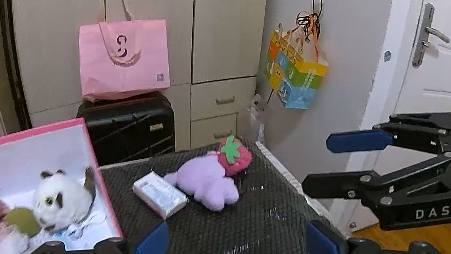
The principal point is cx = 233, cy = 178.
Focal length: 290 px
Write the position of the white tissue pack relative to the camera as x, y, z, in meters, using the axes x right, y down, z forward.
[-0.105, 0.053, 0.401]

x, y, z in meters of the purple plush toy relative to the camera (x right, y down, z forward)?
[-0.040, 0.040, 0.417]

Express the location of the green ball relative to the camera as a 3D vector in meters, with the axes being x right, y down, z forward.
[-0.272, 0.083, 0.292]

